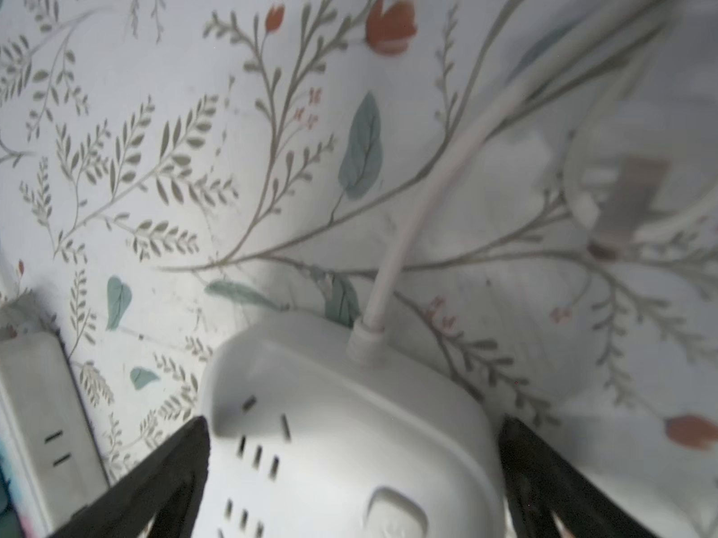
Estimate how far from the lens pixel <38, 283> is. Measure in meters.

0.180

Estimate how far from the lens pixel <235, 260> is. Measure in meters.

0.125

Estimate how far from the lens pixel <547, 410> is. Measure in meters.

0.092

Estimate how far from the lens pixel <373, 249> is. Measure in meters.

0.103

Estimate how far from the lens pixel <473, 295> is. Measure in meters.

0.094

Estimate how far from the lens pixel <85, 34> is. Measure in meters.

0.135

